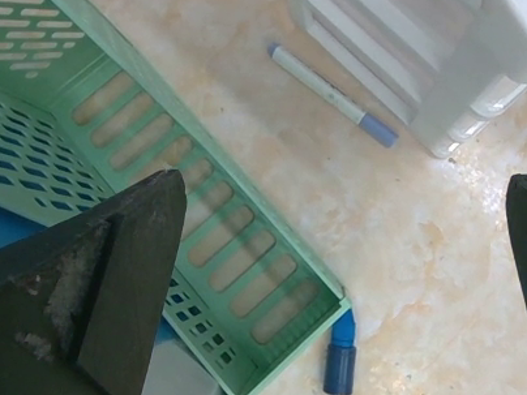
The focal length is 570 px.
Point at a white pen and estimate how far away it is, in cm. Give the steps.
Location: (364, 119)
Endpoints: (269, 46), (394, 142)
Span in pixels = sqrt((394 - 269)^2 + (142 - 46)^2) = 158 px
Real span ≈ 12.4 cm
Distance from the camera = focal length * real span / span in pixels = 570 * 12.4 / 158 = 44.7 cm
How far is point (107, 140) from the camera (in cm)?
43.2
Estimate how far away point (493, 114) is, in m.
0.28
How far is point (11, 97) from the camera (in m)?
0.38
